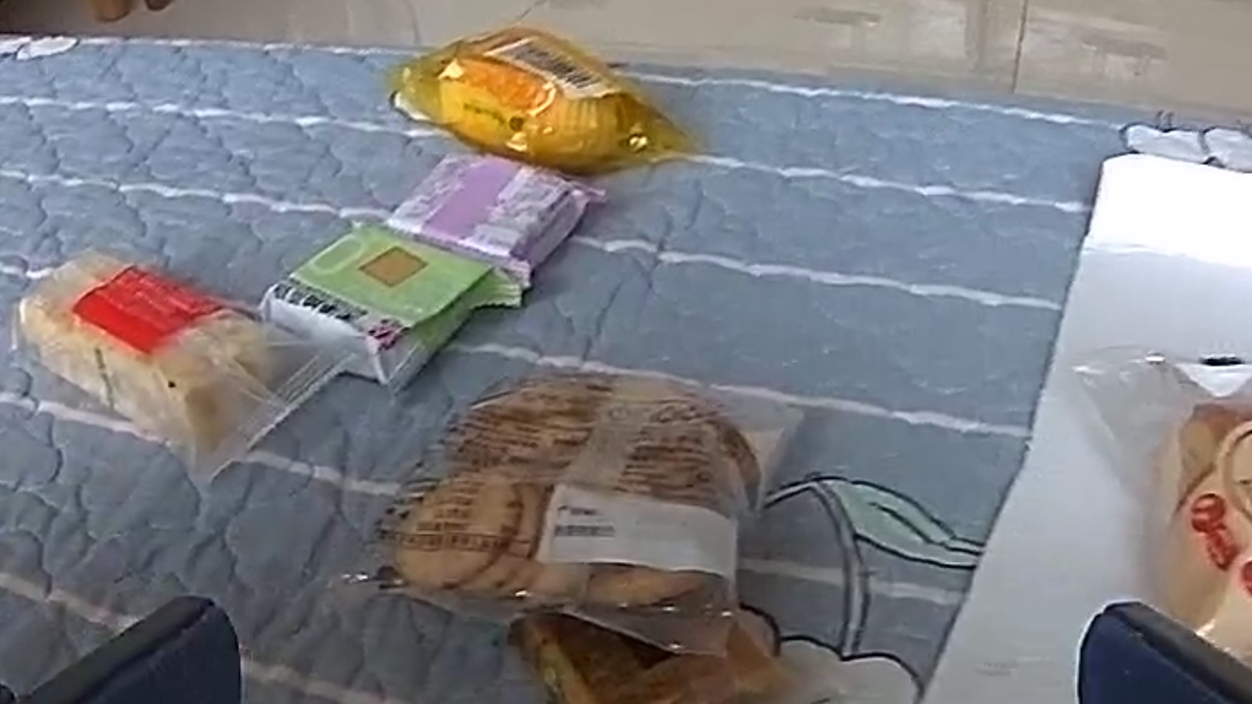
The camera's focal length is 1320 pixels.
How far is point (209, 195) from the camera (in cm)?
46.2
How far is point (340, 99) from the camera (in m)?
0.526
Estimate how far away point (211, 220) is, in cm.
44.4
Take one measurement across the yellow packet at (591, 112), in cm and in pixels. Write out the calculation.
Real span ≈ 10.9 cm
Edge pixels: (412, 60), (690, 141)
Span in pixels = √((690 - 412)² + (141 - 60)²) = 290 px
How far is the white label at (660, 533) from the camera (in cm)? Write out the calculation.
Real span ≈ 3.8 cm
Edge pixels: (546, 522), (736, 541)
Span in pixels = √((736 - 546)² + (541 - 522)²) = 191 px
Depth = focal length × real span / span in pixels = 1320 × 3.8 / 191 = 26.3 cm
